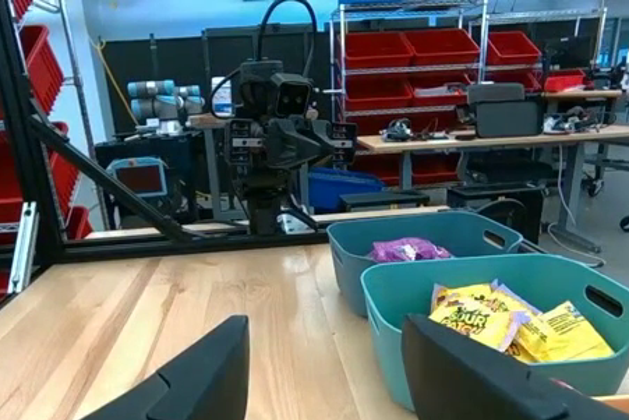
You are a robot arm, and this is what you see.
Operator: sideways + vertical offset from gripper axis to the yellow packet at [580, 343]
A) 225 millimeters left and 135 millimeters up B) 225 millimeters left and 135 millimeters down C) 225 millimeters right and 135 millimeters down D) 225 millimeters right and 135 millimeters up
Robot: C
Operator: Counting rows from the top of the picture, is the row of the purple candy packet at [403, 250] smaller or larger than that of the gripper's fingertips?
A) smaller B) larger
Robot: A
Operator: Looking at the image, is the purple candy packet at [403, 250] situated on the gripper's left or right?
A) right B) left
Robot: A
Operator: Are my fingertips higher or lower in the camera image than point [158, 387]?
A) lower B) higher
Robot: B
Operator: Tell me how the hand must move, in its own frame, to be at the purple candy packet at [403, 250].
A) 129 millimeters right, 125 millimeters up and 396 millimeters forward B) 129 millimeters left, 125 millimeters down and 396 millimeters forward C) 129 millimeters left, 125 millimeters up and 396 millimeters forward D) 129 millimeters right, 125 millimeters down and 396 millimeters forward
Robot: D
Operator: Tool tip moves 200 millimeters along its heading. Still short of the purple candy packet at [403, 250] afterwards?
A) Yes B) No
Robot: A
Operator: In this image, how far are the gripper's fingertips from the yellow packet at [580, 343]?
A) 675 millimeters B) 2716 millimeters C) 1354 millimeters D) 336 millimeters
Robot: D
